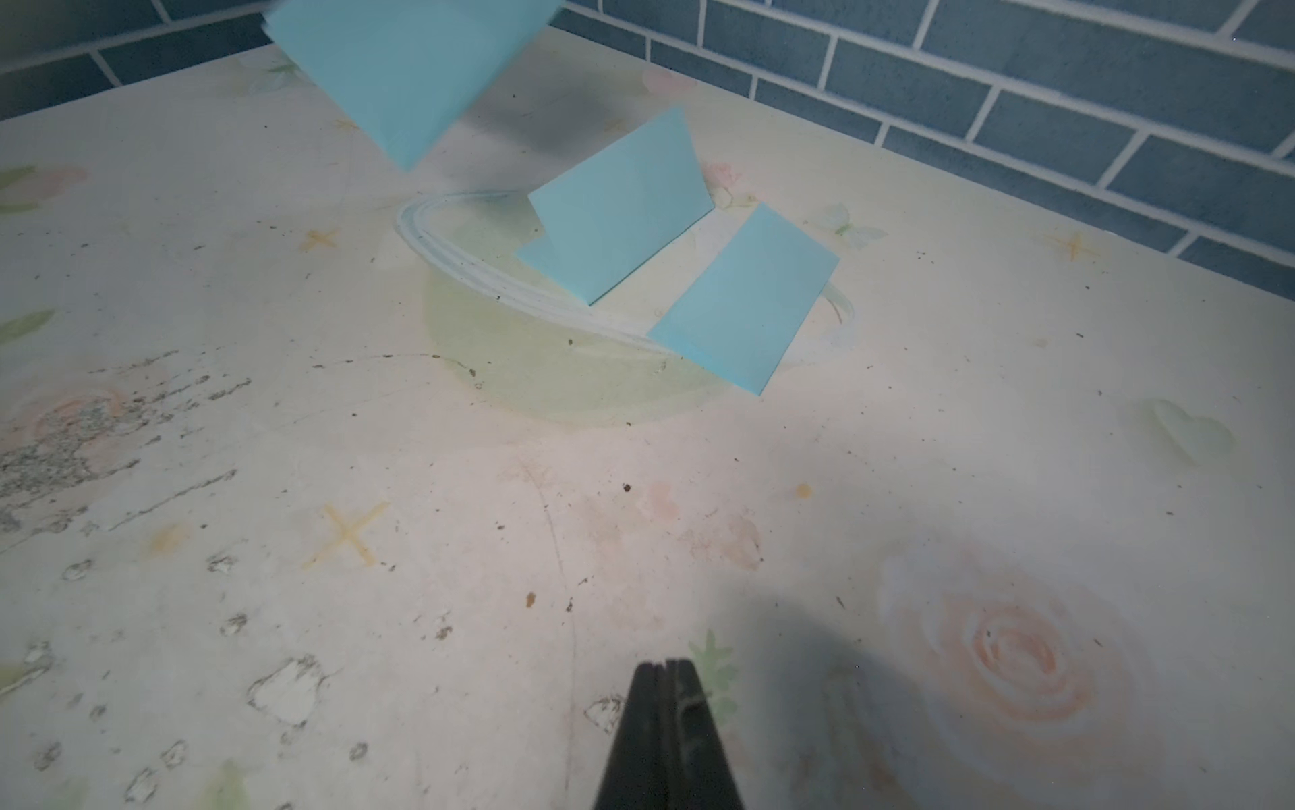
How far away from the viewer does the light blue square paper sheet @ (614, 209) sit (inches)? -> 10.0 inches
